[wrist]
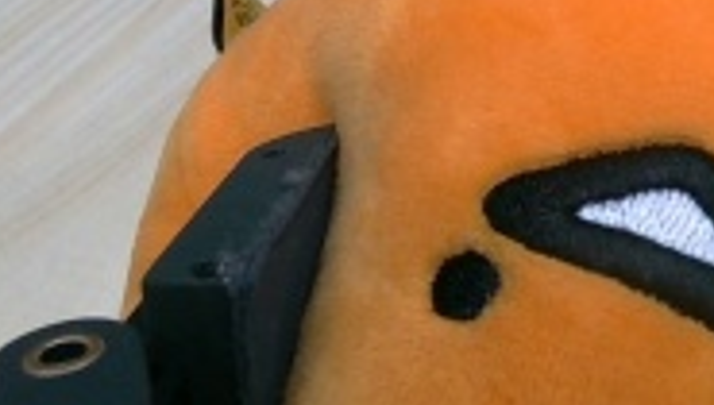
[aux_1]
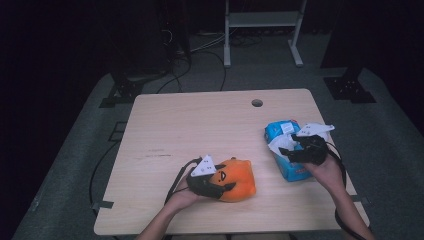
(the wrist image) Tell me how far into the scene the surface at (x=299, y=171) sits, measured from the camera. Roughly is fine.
84 mm
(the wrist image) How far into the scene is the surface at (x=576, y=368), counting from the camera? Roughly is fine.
72 mm
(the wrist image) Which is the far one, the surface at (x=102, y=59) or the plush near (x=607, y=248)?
The surface at (x=102, y=59)
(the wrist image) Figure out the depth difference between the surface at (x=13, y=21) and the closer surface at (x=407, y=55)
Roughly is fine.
167 mm
